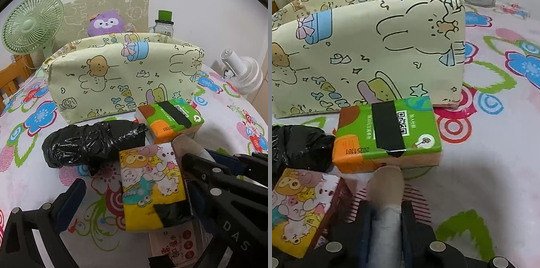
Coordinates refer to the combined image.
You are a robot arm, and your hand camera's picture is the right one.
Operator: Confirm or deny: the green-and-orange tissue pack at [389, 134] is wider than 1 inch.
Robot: Yes.
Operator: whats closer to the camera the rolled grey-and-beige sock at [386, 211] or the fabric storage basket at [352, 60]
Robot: The rolled grey-and-beige sock.
